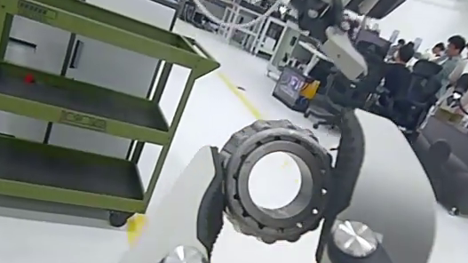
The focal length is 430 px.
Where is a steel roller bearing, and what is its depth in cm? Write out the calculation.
Pixel: (267, 137)
Opposite edges: (275, 121), (280, 240)
Span in the image = sqrt((280 - 275)^2 + (240 - 121)^2) = 119 px
Real span ≈ 3.4 cm
Distance from the camera = focal length * real span / span in the image = 430 * 3.4 / 119 = 12.3 cm
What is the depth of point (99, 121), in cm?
143.6
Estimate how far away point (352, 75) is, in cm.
39.8
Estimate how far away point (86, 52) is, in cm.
159.2
